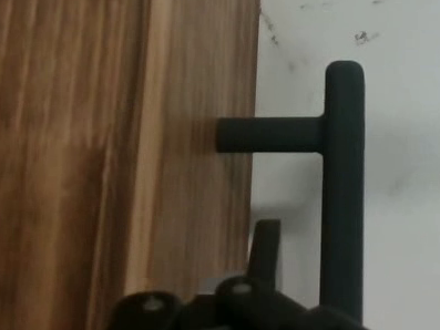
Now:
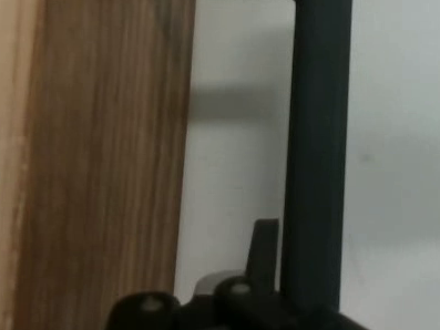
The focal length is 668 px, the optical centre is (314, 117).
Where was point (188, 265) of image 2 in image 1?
out of view
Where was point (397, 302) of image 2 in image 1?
out of view
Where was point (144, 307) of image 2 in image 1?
on the gripper
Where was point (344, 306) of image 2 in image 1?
out of view
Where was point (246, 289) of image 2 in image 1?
on the gripper
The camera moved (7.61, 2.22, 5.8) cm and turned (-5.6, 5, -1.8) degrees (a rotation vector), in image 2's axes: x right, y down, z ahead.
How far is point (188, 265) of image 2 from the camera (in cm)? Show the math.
Match in image 1: out of view, so can't triangulate
Estimated depth ≈ 23.7 cm
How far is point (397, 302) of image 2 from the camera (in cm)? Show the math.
Match in image 1: out of view, so can't triangulate
Estimated depth ≈ 23.0 cm
